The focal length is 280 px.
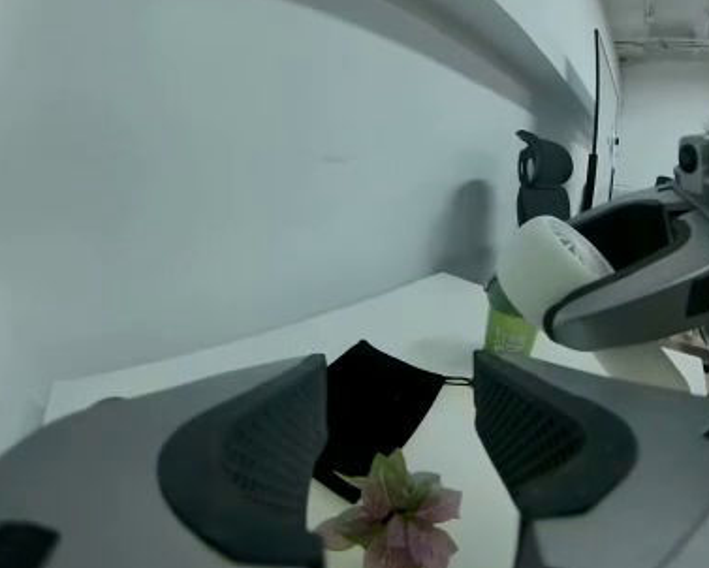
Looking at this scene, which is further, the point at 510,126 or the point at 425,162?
the point at 510,126

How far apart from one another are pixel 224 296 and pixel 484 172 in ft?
2.864

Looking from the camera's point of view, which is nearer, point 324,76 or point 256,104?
point 256,104

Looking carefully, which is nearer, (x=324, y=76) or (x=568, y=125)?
(x=324, y=76)

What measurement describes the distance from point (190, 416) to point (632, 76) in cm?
564.1

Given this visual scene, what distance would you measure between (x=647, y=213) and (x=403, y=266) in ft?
2.100

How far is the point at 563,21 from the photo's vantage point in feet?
2.265

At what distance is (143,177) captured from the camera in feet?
1.171

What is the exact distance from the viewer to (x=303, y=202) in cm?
52.5

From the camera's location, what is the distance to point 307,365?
0.337 feet

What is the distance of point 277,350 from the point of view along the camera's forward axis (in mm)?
456

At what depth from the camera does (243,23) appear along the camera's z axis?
1.082 feet

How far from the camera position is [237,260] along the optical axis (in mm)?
491

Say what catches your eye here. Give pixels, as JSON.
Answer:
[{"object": "flower", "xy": [397, 518]}]

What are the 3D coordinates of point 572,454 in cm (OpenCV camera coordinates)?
(4.3, 3.9, 4.7)

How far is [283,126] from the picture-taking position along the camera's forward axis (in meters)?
0.446

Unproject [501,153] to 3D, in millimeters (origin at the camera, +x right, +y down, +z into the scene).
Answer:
(556, -484, 902)

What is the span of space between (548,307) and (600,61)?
4.783 feet
